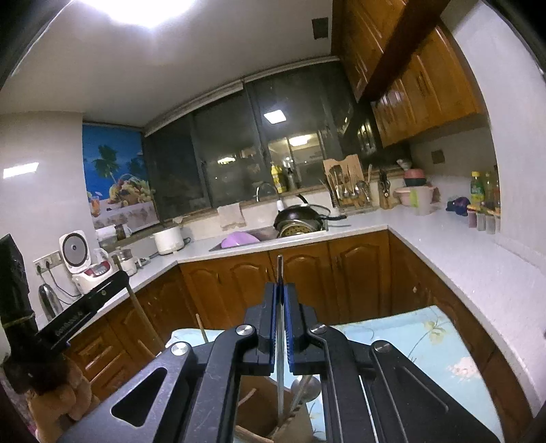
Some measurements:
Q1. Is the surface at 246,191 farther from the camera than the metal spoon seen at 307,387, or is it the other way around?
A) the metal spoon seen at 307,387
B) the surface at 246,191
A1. B) the surface at 246,191

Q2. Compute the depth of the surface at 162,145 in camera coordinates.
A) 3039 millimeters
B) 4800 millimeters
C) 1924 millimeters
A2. C) 1924 millimeters

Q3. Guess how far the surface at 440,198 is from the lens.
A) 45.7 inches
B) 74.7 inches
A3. A) 45.7 inches

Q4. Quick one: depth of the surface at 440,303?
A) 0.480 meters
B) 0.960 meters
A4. A) 0.480 meters

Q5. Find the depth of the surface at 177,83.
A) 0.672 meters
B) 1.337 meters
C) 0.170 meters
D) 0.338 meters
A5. B) 1.337 meters

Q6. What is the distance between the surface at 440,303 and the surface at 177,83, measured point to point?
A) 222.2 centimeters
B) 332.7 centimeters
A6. A) 222.2 centimeters

